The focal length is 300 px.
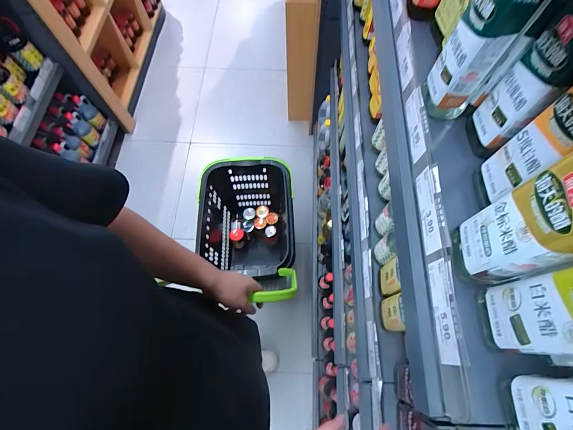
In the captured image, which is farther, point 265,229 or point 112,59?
point 112,59

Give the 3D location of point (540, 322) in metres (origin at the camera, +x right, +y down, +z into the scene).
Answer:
(0.202, 0.085, 0.229)

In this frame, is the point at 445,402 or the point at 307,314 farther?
the point at 307,314

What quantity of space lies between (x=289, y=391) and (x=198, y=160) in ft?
4.875

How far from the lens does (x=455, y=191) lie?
42.1 cm

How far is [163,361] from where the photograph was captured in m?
0.427

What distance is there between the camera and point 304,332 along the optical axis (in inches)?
56.64

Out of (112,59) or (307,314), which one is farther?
(112,59)

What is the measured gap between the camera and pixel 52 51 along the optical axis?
150.2 cm

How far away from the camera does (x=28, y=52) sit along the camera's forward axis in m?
1.437

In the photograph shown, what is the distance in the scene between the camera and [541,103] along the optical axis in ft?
0.969

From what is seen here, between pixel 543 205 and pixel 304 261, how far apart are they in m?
1.369

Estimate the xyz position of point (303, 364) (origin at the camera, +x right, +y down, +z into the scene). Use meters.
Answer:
(0.081, 0.696, 1.375)

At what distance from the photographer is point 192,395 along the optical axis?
1.367 ft

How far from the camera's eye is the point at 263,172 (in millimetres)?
1399

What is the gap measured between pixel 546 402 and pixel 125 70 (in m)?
2.748

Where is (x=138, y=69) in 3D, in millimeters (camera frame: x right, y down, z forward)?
(-1080, -1063, 2252)

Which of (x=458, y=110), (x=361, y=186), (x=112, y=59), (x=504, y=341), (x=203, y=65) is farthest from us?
(x=203, y=65)

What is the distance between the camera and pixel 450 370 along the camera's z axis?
0.279 m

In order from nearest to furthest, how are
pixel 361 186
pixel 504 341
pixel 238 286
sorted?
pixel 504 341 → pixel 238 286 → pixel 361 186

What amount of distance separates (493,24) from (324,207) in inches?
46.57

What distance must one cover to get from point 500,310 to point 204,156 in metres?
1.963

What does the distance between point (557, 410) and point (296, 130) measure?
1958 millimetres
